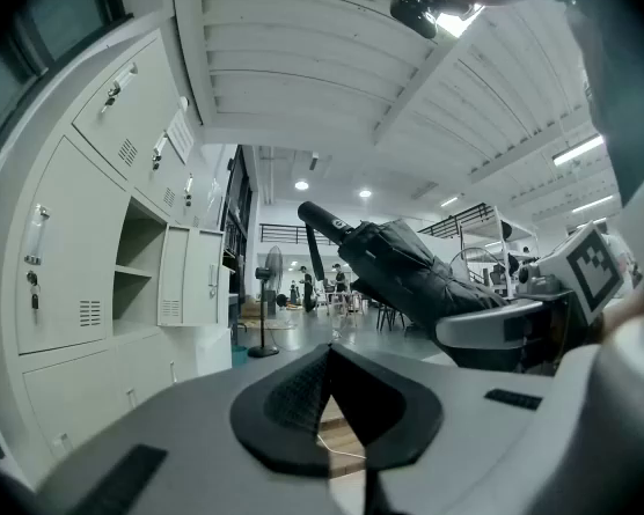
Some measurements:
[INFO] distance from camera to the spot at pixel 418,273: 0.15 m
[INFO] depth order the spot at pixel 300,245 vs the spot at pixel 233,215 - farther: The spot at pixel 300,245
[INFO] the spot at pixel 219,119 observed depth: 1.43 m
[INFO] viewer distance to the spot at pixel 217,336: 1.04 m
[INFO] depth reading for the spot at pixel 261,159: 4.96 m
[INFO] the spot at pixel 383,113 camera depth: 1.52 m
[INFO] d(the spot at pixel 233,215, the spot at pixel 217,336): 3.70 m
